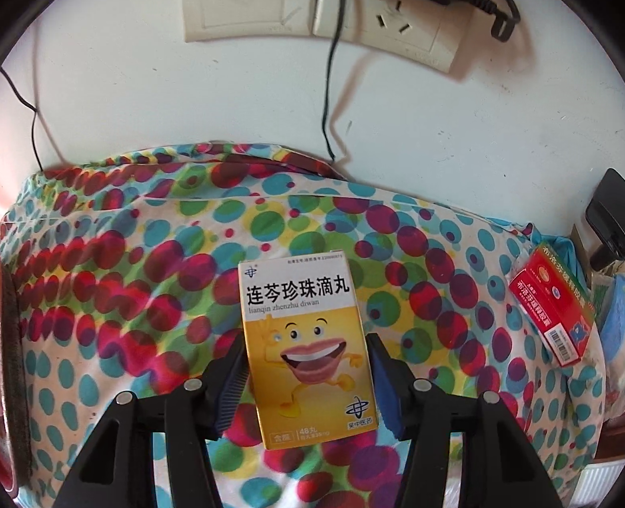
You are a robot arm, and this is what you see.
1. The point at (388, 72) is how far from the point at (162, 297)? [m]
0.21 metres.
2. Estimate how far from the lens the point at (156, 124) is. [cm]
17 centimetres.
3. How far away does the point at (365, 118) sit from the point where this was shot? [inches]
6 inches.
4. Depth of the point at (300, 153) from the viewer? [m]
0.20 metres.
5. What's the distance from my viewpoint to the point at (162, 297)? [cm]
14 centimetres.
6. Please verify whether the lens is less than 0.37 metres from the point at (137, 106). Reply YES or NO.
YES.
